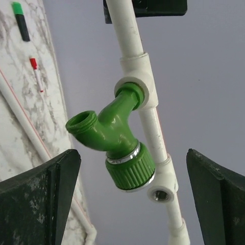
Operator: the depth at the empty tee socket at (160, 193)? In centimetres, please.
Robot: It's about 28.2 cm away.
Operator: Check the distance from my fingertips to the white tee socket at (139, 82). In centimetres, please.
Robot: 8.3 cm.
